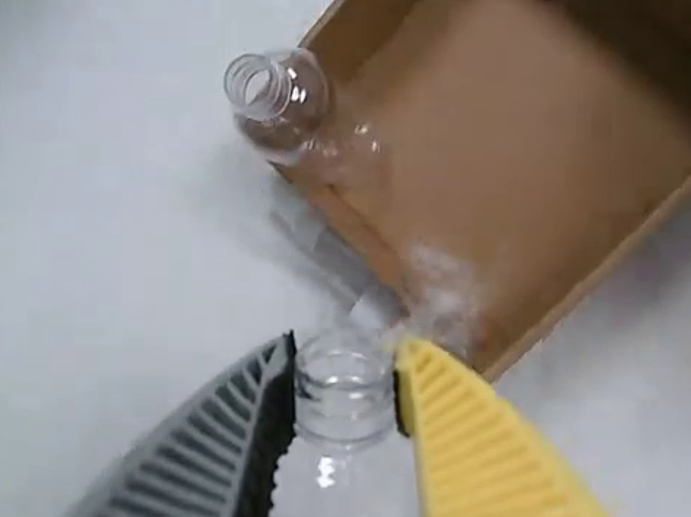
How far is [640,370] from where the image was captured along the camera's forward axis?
28.0cm

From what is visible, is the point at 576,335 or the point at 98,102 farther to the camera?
the point at 98,102

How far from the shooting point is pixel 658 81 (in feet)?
0.93

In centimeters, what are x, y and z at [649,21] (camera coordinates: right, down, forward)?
(13.3, -10.4, 28.4)

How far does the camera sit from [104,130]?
0.36m

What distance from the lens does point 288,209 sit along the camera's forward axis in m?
0.33

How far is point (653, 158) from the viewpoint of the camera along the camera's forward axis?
282mm

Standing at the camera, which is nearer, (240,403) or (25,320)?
(240,403)

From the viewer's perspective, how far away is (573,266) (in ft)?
0.94

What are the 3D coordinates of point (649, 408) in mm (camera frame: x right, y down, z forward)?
(127, 63, 278)

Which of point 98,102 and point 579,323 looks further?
point 98,102

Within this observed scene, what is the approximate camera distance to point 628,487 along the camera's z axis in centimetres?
27.9

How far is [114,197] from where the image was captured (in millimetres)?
352

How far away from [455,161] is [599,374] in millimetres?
113

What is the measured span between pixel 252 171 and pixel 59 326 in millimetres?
135

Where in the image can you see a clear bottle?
(344, 396)

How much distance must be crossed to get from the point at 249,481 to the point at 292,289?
23.0 cm

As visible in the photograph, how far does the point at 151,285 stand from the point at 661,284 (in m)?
0.24
